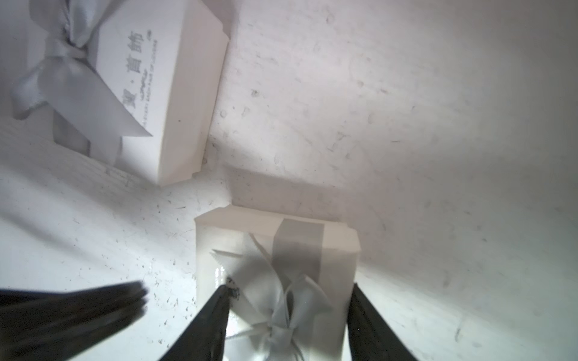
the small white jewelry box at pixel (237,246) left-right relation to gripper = left
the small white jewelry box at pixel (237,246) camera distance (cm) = 9
